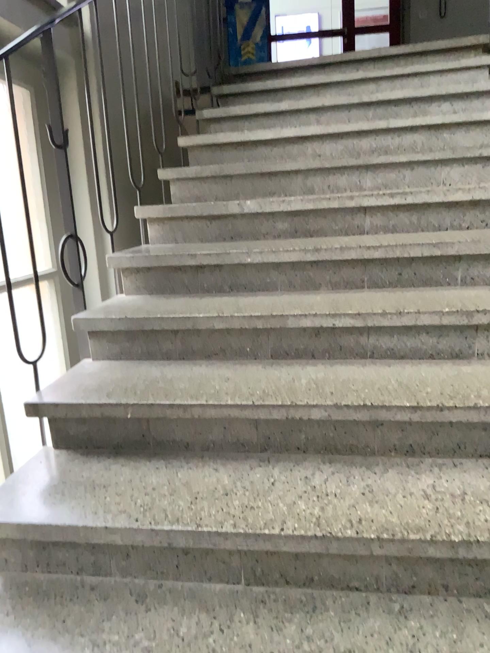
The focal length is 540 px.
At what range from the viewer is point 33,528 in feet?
4.06

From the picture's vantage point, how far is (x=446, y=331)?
5.29ft

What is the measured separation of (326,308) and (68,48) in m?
1.26

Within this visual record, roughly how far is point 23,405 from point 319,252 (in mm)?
1069

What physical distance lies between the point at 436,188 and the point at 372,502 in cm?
142

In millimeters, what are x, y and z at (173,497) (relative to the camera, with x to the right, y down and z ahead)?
(-168, 425, 1297)

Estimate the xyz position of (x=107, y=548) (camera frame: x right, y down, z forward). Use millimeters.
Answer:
(-313, 524, 1242)

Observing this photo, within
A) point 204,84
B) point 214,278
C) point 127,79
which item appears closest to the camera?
point 214,278

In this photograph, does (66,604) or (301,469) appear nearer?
(66,604)

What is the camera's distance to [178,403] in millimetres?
1453

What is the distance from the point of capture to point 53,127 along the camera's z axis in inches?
70.0

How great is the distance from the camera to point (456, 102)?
2.59m

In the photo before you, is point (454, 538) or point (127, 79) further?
point (127, 79)

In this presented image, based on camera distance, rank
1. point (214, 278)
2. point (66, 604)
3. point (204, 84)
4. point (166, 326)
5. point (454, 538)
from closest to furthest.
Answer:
point (454, 538), point (66, 604), point (166, 326), point (214, 278), point (204, 84)

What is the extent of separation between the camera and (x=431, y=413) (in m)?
1.34

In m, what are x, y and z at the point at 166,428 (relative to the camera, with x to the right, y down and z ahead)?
(-0.21, 0.30, 1.50)

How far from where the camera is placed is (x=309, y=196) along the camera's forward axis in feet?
7.40

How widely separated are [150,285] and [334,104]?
1.53 meters

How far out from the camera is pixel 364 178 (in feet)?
7.77

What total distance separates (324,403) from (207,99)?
8.49 ft

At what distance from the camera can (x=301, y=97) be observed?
10.1 ft

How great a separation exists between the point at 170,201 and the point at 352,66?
172 cm

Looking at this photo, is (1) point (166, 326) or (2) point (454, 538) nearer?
(2) point (454, 538)
